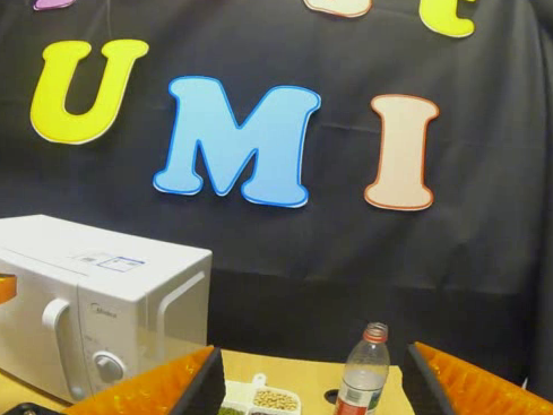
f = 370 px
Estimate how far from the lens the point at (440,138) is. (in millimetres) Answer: About 760 millimetres.
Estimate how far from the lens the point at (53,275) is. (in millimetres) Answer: About 374 millimetres.
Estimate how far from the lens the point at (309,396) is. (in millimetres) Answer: About 569 millimetres.
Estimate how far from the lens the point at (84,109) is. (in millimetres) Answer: About 808 millimetres.
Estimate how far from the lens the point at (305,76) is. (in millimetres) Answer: About 786 millimetres.
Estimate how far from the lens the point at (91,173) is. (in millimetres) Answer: About 816 millimetres.
